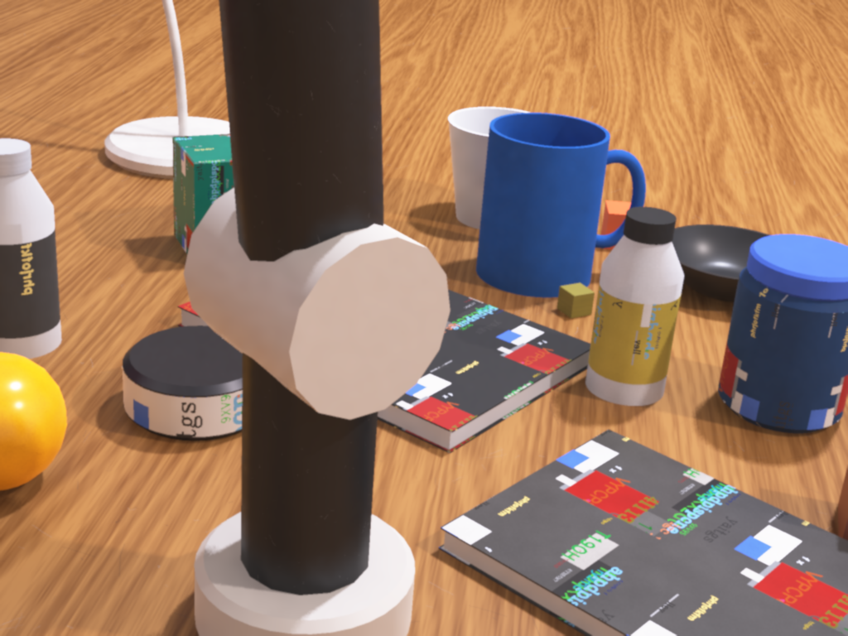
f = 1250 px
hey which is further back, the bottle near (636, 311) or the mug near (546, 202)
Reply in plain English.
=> The mug is the more distant one.
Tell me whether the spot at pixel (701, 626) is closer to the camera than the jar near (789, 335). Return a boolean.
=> true
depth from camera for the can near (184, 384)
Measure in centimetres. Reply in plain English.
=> It's 69.0 cm away.
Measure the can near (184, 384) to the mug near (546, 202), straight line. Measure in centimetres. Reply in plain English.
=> It's about 31.8 cm.
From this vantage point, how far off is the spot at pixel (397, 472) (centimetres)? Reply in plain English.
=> I'd say 68.9 cm.
